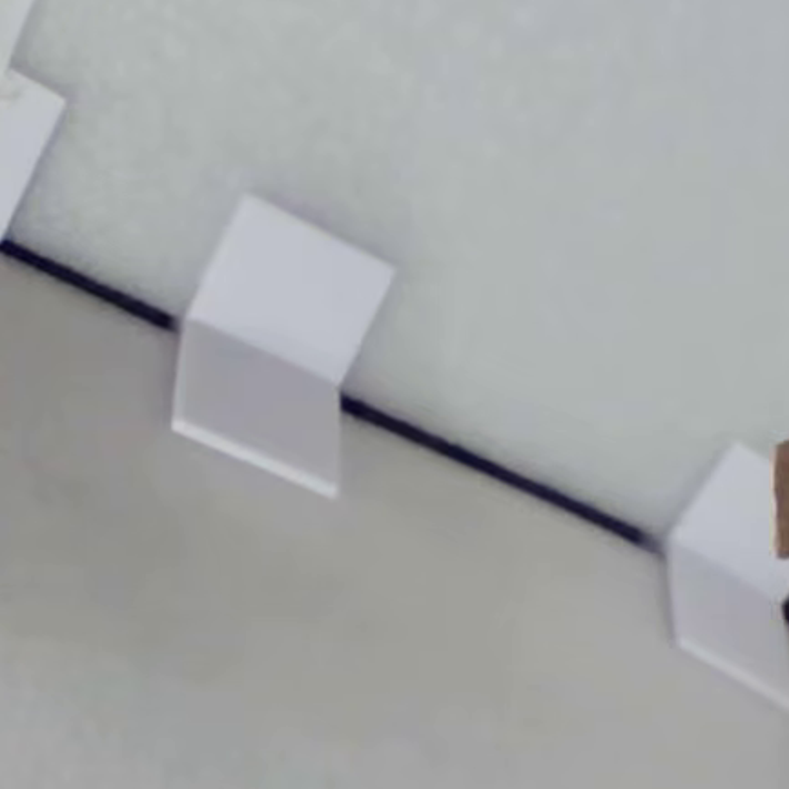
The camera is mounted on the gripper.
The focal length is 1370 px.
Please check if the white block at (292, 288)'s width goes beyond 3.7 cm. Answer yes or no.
yes
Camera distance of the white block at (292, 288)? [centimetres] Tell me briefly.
Seen from the camera, the white block at (292, 288) lies at a depth of 55.7 cm.
